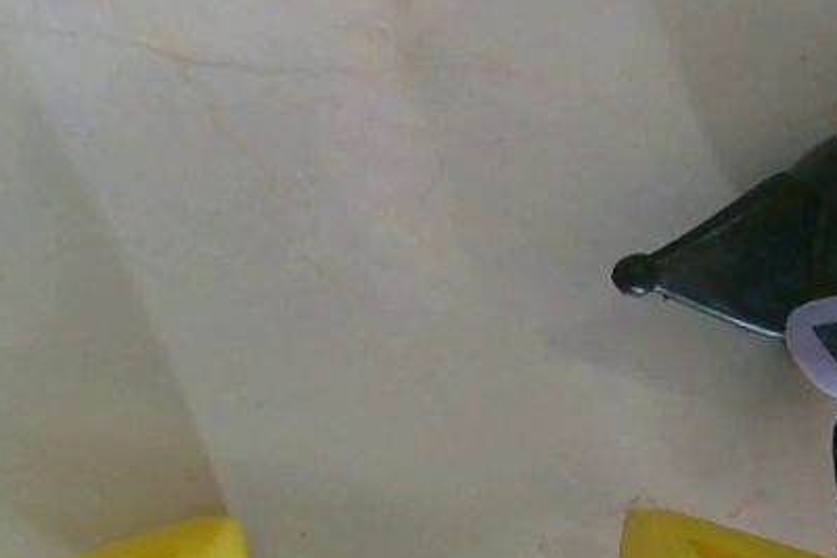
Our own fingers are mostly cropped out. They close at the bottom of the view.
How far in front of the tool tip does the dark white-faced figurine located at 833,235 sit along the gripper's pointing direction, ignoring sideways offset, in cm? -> 0.9 centimeters.
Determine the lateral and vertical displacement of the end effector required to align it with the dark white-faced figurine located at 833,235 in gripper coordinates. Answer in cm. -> Right: 4.2 centimeters / up: 3.6 centimeters.
